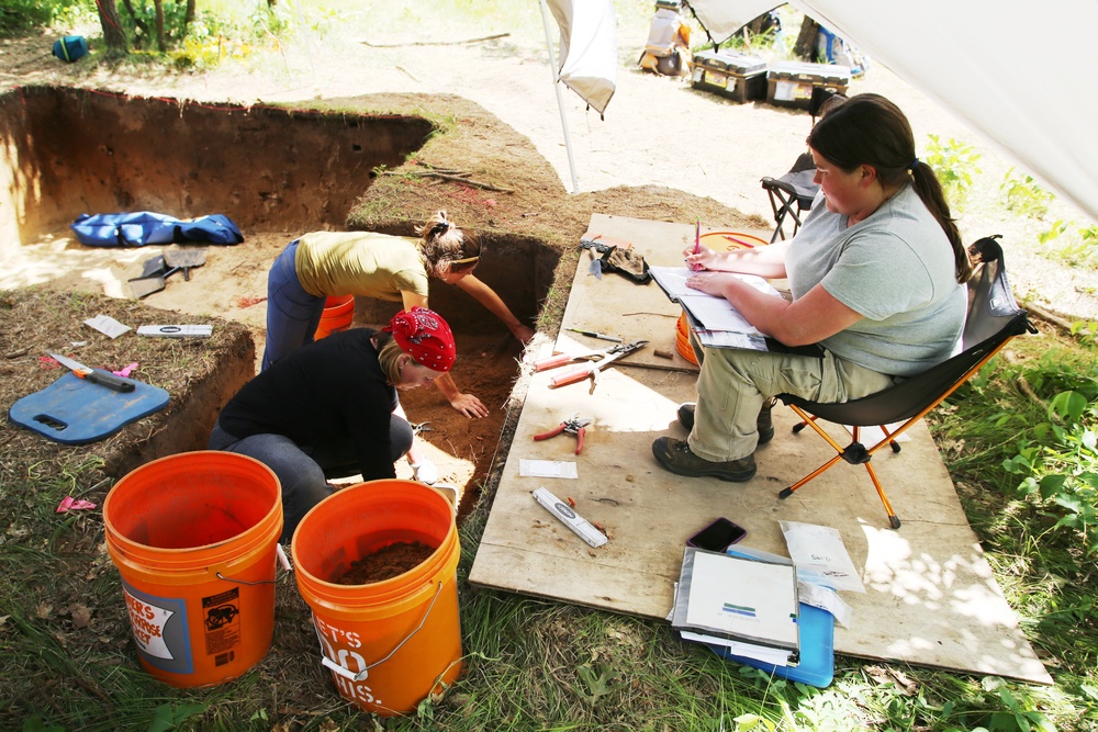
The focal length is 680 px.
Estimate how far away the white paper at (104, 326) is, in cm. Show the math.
Opposite edges: (84, 321), (130, 330)
True size across the line of sight ≈ 26.9 cm
Size in the image = sqrt((130 - 84)^2 + (330 - 321)^2) = 47 px
Depth = focal length * true size / size in the image = 680 * 26.9 / 47 = 389.2 cm
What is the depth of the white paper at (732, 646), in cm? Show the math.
Opposite edges: (682, 638), (789, 659)
True size across the line of sight ≈ 36.1 cm
Size in the image = sqrt((789 - 682)^2 + (659 - 638)^2) = 109 px
Depth = focal length * true size / size in the image = 680 * 36.1 / 109 = 225.2 cm
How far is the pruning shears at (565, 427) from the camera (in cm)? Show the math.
Opposite edges: (533, 435), (581, 452)
True size across the line of sight ≈ 23.6 cm
Size in the image = sqrt((581 - 533)^2 + (452 - 435)^2) = 51 px
Depth = focal length * true size / size in the image = 680 * 23.6 / 51 = 314.7 cm
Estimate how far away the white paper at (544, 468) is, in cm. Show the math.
Opposite edges: (518, 468), (577, 470)
True size across the line of sight ≈ 25.8 cm
Size in the image = sqrt((577 - 518)^2 + (470 - 468)^2) = 59 px
Depth = focal length * true size / size in the image = 680 * 25.8 / 59 = 297.4 cm
